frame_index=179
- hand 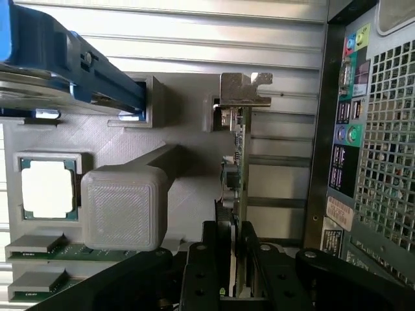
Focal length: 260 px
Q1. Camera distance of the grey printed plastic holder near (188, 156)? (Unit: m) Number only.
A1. 0.227

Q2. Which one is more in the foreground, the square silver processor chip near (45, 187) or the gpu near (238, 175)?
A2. gpu

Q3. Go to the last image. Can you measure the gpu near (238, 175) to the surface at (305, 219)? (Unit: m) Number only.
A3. 0.111

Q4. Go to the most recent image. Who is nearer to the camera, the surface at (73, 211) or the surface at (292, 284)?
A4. surface at (292, 284)

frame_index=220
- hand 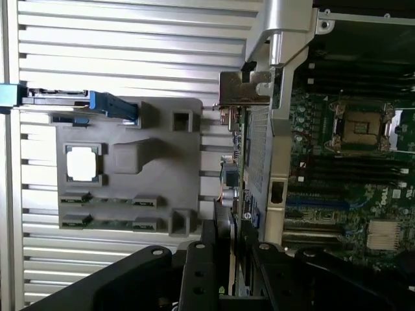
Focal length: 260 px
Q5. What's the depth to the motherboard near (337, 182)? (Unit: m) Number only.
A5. 0.374

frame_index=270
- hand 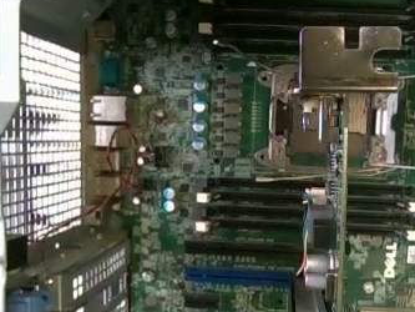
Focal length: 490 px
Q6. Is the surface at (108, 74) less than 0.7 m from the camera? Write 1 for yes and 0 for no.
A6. 1

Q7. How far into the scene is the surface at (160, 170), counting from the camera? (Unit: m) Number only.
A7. 0.365

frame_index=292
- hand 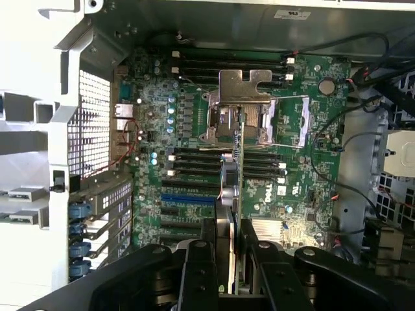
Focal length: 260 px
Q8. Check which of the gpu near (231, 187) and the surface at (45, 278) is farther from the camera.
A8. surface at (45, 278)

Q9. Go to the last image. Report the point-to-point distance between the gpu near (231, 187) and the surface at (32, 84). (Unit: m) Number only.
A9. 0.382

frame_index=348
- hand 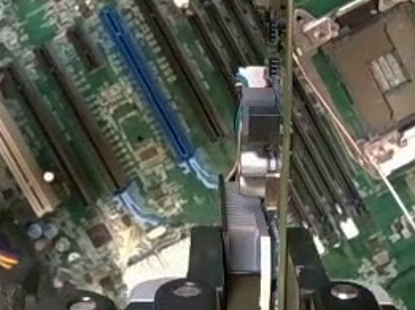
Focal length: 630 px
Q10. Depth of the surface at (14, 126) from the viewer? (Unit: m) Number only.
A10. 0.344

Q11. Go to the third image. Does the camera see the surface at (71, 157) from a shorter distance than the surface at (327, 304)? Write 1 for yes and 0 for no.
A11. 0

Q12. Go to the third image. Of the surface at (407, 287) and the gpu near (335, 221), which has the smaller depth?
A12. gpu near (335, 221)

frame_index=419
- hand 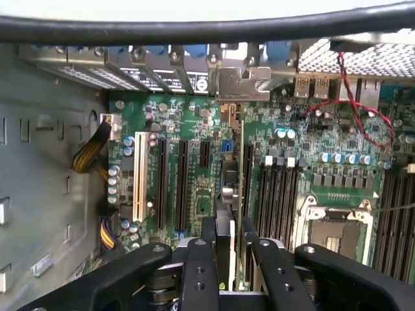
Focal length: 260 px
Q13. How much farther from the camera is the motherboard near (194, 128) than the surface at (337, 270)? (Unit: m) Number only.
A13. 0.158

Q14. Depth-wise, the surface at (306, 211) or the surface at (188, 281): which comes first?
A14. surface at (188, 281)

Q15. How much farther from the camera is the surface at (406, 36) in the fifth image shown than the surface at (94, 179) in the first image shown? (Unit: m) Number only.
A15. 0.237

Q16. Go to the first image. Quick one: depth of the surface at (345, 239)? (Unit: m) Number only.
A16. 0.204

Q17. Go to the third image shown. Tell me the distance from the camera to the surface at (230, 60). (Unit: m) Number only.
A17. 0.353

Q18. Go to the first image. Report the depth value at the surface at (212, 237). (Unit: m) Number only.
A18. 0.122

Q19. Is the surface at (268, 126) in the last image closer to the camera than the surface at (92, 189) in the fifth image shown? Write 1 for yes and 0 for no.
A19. 1

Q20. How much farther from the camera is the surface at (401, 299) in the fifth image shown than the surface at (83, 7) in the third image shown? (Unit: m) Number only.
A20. 0.065

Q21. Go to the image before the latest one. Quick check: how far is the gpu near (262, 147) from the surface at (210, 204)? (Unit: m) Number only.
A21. 0.200

